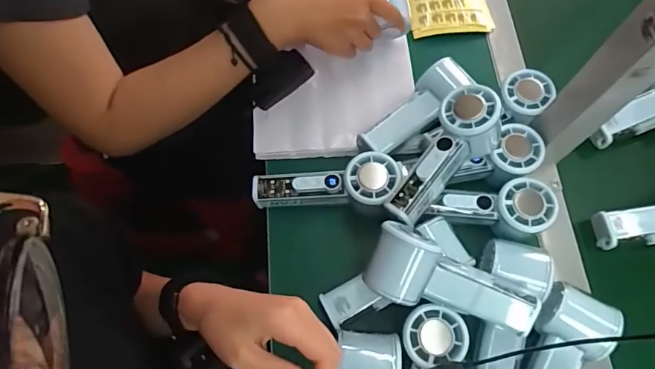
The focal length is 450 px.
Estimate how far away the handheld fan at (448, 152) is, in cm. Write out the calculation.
Edge pixels: (487, 86), (409, 226)
Actual span ~ 16.1 cm
Span in pixels = sqrt((487 - 409)**2 + (226 - 86)**2) = 160 px
Depth = focal length * actual span / span in pixels = 450 * 16.1 / 160 = 45.3 cm
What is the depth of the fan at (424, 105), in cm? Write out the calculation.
Edge pixels: (361, 151), (459, 65)
Actual span ~ 15.0 cm
Span in pixels = sqrt((459 - 361)**2 + (151 - 65)**2) = 130 px
Depth = focal length * actual span / span in pixels = 450 * 15.0 / 130 = 51.9 cm
